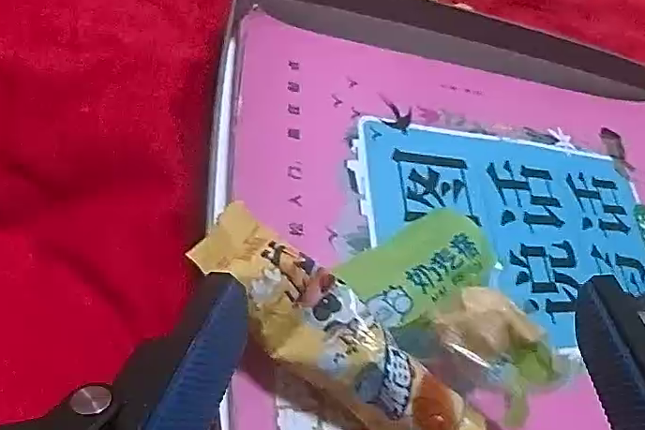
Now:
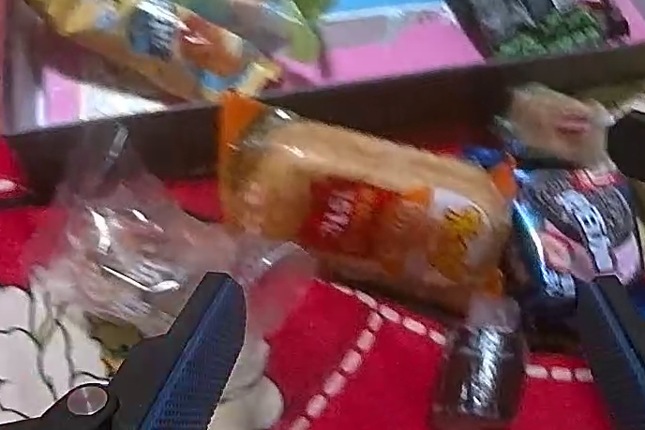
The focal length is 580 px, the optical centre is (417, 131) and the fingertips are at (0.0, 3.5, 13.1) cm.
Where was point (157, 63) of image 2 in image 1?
[377, 414]
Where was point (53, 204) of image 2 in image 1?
out of view
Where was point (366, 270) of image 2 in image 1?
out of view
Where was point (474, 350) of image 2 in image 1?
out of view
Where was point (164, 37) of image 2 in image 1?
[399, 400]
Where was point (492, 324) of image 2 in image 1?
out of view
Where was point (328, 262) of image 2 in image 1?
out of view
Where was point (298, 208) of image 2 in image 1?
out of view
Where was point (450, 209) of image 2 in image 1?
out of view
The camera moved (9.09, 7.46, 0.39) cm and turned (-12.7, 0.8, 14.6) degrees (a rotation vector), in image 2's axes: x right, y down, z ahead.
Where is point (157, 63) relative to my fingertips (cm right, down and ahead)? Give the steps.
Match in image 1: (377, 414)
Lens distortion: too large to triangulate
Estimated depth ~ 18.0 cm
Right of the camera ~ -8.7 cm
Down from the camera ~ -2.3 cm
Offset = (right, down, depth) - fingertips = (-8.7, -2.3, 18.0) - (0.0, 3.5, 13.1) = (-8.7, -5.8, 4.9) cm
If I closed now, would that point be between the fingertips? no
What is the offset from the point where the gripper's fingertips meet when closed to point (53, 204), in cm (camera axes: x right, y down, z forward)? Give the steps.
Match in image 1: out of view, so can't triangulate
Estimated depth ~ 15.0 cm
Right of the camera ~ -11.0 cm
Down from the camera ~ 2.2 cm
Offset = (right, down, depth) - fingertips = (-11.0, 2.2, 15.0) - (0.0, 3.5, 13.1) = (-11.0, -1.3, 1.9) cm
If I closed now, would that point be between the fingertips? no
